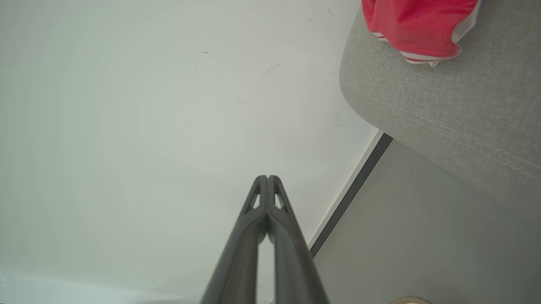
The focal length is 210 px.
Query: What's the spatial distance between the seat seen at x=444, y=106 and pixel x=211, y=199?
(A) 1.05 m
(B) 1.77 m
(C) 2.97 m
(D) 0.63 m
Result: (D)
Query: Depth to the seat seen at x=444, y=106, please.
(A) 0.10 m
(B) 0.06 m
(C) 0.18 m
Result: (C)
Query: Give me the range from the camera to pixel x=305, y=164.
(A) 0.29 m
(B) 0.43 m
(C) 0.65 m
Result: (C)
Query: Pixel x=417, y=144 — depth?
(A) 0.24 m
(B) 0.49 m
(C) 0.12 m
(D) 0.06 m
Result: (A)
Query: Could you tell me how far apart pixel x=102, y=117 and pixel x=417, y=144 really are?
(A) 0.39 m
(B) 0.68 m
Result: (B)
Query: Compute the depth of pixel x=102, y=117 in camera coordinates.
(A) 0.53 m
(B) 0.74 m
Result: (A)
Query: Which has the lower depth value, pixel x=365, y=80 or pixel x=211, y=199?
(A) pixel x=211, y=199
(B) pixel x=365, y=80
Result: (B)
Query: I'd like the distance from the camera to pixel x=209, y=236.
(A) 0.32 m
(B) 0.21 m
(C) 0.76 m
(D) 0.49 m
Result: (C)
